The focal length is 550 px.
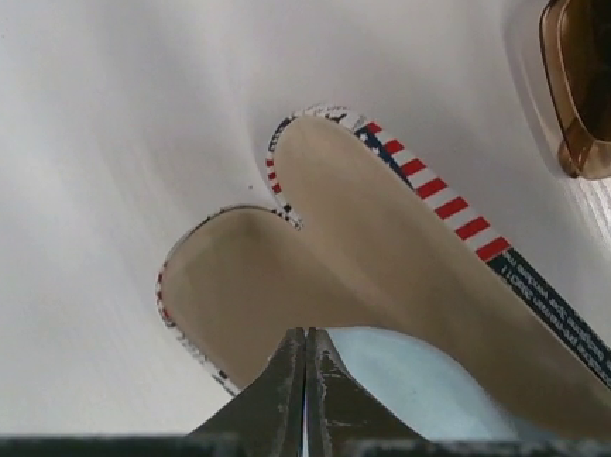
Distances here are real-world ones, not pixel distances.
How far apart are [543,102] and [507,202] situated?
1.42 inches

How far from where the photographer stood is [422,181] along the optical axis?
157mm

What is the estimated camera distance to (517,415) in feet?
0.552

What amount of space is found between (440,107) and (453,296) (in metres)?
0.071

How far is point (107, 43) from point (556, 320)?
0.189 meters

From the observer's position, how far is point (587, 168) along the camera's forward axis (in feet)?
0.599

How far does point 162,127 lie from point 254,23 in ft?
0.173

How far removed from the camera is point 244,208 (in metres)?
0.204

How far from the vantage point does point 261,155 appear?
0.214 m

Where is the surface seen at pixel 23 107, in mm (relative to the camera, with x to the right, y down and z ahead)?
(-115, -49, 229)

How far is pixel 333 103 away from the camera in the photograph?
20.7cm

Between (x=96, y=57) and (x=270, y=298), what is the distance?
117 millimetres

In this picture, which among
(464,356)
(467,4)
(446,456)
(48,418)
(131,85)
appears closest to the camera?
(446,456)

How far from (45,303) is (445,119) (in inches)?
7.15

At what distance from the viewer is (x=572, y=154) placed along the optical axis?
0.601 ft

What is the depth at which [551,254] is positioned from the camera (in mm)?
199

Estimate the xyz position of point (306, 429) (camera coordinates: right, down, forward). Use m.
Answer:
(0.000, 0.031, 0.082)

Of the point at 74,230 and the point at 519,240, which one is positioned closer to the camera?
the point at 519,240

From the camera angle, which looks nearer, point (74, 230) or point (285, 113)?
point (285, 113)

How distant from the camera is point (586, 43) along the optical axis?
173mm

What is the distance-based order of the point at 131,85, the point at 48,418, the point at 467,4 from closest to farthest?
the point at 467,4 → the point at 131,85 → the point at 48,418

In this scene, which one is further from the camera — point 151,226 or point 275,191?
point 151,226

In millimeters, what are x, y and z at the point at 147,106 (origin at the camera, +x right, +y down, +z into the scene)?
(-62, -47, 220)
